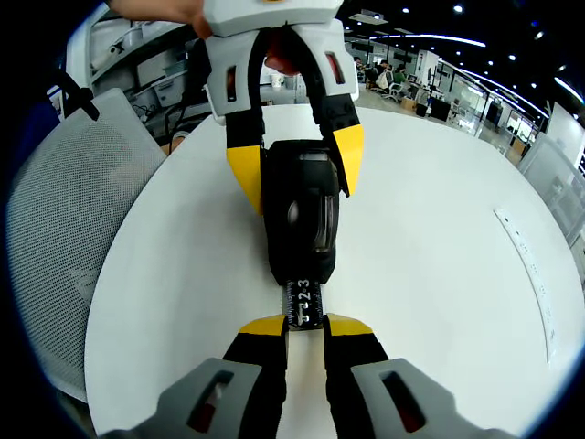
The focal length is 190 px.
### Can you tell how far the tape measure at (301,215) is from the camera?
11.1cm.

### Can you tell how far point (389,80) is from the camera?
328.1cm.

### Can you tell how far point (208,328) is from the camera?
11.6cm.

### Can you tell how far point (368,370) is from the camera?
5.2cm.

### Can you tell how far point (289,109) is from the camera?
44.0cm.

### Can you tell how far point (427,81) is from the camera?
284.3cm.

